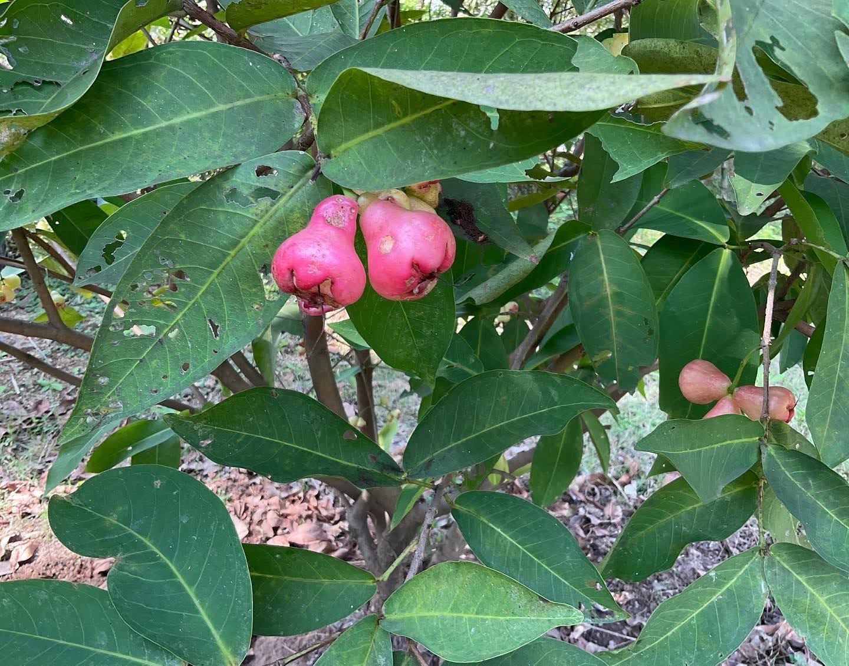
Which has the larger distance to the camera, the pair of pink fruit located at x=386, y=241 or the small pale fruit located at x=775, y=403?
small pale fruit
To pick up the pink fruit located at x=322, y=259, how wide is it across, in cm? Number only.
4.4
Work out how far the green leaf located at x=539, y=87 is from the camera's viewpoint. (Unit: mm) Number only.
353
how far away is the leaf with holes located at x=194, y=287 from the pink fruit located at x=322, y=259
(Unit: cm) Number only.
7.4
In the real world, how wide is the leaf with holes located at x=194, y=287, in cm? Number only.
7.3
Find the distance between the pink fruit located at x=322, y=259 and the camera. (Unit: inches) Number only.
16.5
